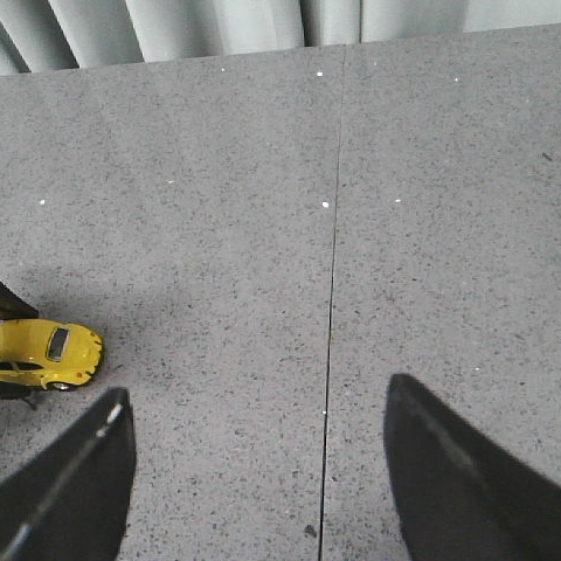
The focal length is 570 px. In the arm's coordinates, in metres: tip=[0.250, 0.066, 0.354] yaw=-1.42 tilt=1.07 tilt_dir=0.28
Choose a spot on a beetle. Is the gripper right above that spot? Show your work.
Beetle: pixel (29, 353)
Going straight down, the gripper lands: below the image
Gap right in the image ≈ -0.206 m
Gap up in the image ≈ 0.158 m
Image right, in the arm's axes = (cos(yaw), sin(yaw)) = (cos(-1.42), sin(-1.42)) = (0.150, -0.989)
Image up, in the arm's axes = (-sin(yaw), cos(yaw)) = (0.989, 0.150)
Move = gap right * image right + gap up * image up = -0.206 * (0.150, -0.989) + 0.158 * (0.989, 0.150) = (0.125, 0.227) m
Target = tip + move = (0.250, 0.066) + (0.125, 0.227) = (0.375, 0.293) m
Length of the move = sqrt(0.125^2 + 0.227^2) = 0.259 m
Lined up (within 0.02 m)? 0.259 >= 0.02, so no
